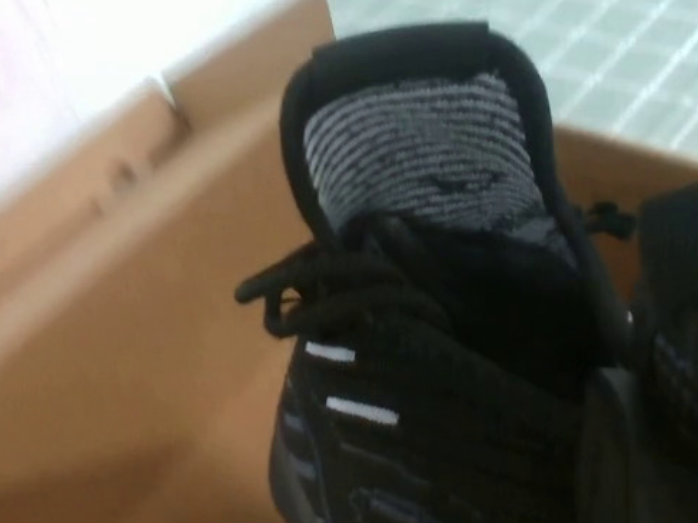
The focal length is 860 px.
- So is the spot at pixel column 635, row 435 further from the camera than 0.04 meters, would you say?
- Yes
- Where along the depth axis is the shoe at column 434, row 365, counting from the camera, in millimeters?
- 158 millimeters
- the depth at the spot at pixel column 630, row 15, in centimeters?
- 66.0 centimeters
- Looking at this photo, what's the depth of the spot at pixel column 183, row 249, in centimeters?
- 42.9 centimeters
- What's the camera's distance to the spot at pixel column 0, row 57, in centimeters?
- 58.0 centimeters
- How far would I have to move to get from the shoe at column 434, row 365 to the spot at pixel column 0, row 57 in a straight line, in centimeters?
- 51.4 centimeters
